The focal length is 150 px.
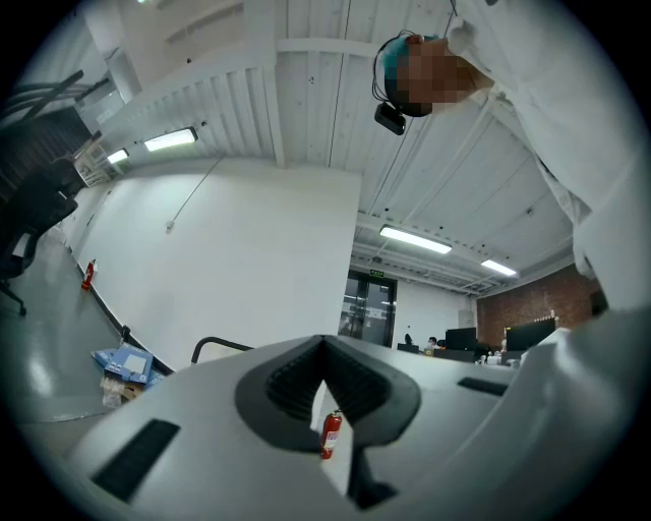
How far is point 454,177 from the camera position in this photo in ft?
4.516

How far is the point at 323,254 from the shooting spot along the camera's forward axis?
1.253 meters

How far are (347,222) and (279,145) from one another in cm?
109.1

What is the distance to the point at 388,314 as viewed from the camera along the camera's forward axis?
3.840 m

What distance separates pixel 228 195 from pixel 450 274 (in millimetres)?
4598

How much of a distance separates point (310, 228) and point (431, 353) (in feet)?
9.402

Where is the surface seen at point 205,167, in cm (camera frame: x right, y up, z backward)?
(-159.3, 123.0, -154.4)

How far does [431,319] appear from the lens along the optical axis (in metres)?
3.787

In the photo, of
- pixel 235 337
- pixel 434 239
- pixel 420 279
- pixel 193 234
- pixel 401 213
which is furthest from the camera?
pixel 420 279

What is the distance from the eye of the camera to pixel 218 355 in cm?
85.2

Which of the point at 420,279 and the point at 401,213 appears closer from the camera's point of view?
the point at 401,213

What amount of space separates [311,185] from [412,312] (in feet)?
13.425

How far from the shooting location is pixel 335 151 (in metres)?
1.507

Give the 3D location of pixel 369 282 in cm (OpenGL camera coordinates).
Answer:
(120.2, -62.1, -412.5)

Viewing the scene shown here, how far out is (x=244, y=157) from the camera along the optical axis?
165.7cm

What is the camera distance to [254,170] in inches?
61.46

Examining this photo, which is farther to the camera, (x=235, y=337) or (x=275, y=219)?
(x=275, y=219)
